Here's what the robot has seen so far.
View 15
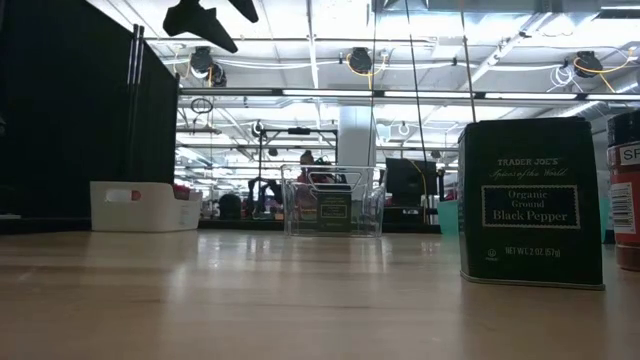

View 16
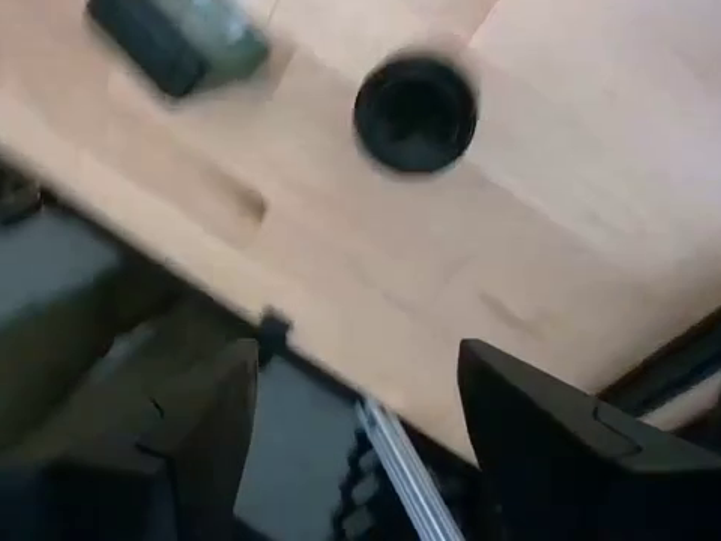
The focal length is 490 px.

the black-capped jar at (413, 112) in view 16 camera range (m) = 0.168
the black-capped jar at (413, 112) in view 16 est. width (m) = 0.042
